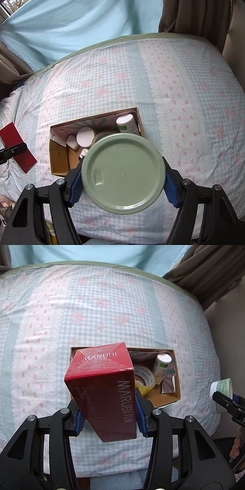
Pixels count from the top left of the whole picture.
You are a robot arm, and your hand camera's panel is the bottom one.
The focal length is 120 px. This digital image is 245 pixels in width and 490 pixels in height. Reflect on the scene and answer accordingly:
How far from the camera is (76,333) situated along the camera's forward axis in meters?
0.354

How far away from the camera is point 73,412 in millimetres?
78

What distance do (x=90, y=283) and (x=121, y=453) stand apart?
2.274 feet

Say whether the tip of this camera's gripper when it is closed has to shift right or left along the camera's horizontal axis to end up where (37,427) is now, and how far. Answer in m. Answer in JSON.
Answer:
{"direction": "left", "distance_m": 0.044}

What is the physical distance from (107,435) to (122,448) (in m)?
0.312

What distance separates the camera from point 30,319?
0.300 metres

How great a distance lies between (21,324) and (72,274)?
336 mm

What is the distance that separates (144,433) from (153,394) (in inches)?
14.07

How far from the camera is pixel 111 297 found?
418mm

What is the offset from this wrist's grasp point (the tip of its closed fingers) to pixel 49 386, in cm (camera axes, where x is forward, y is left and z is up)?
(16.9, 20.9, -3.5)

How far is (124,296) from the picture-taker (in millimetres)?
440

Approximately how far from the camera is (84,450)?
0.293 meters

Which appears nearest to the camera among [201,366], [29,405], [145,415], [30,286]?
[145,415]

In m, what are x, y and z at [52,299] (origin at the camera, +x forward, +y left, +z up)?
(0.336, 0.273, 0.266)

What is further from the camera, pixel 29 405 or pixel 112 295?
pixel 112 295

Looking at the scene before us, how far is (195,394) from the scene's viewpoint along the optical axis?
1.601 ft

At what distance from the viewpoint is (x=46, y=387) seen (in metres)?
0.297

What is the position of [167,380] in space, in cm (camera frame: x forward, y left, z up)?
(38.8, -15.9, -4.5)

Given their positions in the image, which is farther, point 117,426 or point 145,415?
point 117,426

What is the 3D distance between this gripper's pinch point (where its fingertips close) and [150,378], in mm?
259

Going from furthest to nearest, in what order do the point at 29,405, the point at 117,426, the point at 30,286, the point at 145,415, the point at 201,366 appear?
1. the point at 201,366
2. the point at 30,286
3. the point at 29,405
4. the point at 117,426
5. the point at 145,415

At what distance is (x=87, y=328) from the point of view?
1.208 feet

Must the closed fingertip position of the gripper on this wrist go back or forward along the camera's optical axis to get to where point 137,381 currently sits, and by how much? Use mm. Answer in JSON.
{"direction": "forward", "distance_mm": 225}

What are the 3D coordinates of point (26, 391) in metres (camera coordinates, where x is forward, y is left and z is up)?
(0.270, 0.302, -0.084)

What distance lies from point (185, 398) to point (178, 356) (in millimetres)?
196

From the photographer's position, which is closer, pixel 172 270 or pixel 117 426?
pixel 117 426

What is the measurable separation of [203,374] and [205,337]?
0.814 ft
